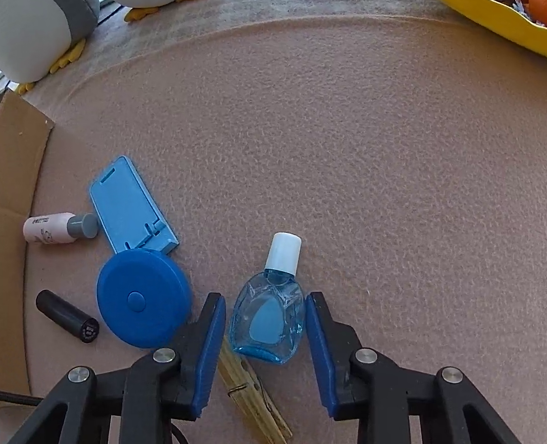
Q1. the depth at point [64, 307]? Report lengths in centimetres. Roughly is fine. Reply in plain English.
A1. Point [64, 307] appears at a camera distance of 14 cm.

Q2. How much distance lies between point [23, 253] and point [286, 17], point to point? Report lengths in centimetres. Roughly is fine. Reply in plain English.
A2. Point [23, 253] and point [286, 17] are 28 cm apart.

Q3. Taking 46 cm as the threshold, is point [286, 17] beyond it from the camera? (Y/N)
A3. N

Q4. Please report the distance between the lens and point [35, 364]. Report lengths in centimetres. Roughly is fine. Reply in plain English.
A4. The z-distance from the camera to point [35, 364] is 14 cm.

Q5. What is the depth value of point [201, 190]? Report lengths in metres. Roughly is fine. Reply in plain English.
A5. The distance between the lens and point [201, 190] is 0.15 m.

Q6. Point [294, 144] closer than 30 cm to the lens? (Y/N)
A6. Y

